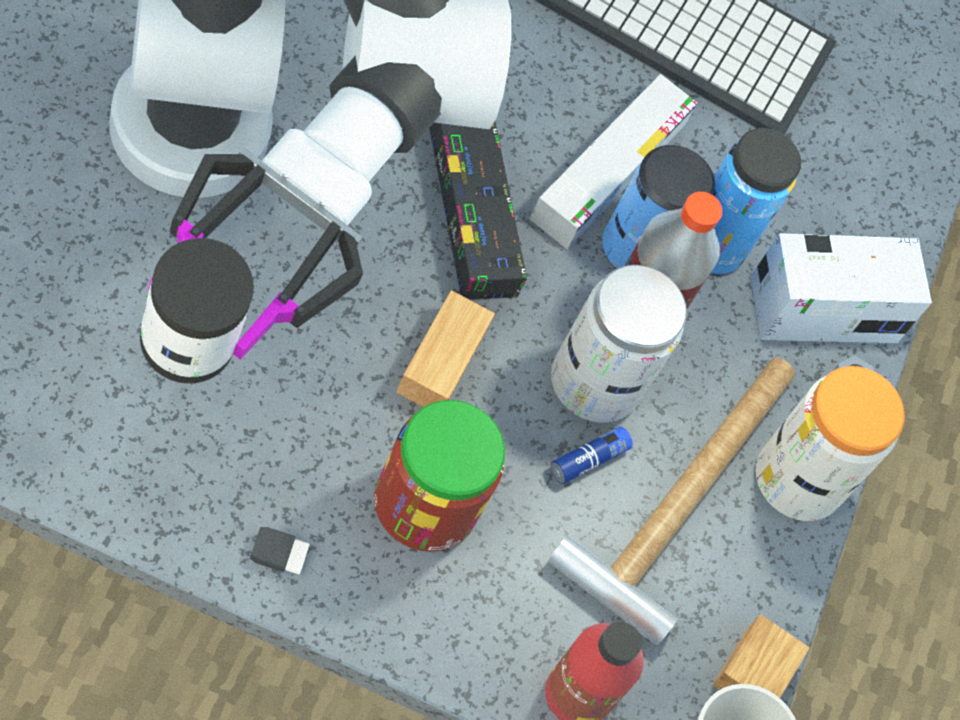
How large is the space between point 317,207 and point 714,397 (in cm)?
44.1

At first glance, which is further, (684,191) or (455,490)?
(684,191)

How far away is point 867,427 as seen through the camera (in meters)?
1.710

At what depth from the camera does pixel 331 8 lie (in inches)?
76.98

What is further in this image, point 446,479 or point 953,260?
point 953,260

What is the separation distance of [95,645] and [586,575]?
958 mm

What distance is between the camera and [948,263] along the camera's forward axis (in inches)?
119.53

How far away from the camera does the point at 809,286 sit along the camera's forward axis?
1.840m

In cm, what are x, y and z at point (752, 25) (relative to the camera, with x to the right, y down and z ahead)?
(25.4, -31.2, 203.3)

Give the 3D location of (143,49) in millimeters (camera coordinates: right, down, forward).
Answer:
(-261, -241, 1690)

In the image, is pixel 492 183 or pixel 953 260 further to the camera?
pixel 953 260

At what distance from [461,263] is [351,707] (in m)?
0.872

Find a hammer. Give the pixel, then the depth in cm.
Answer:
[670, 514], 177.0 cm

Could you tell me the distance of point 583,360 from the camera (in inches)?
69.05

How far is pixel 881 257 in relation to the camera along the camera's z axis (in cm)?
187.0

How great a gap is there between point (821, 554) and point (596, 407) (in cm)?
22.6

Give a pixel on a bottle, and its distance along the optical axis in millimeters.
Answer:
(595,672), 1616 millimeters

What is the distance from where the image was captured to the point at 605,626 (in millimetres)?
1635

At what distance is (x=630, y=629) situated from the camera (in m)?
1.609
